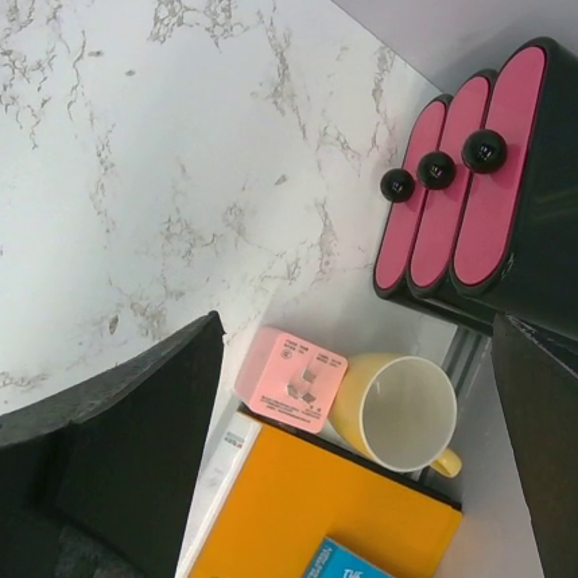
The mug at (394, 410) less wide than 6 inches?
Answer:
Yes.
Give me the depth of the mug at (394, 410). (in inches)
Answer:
16.5 inches.
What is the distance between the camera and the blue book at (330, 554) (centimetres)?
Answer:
41.5 centimetres.
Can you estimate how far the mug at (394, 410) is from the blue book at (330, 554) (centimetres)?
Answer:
12.5 centimetres.
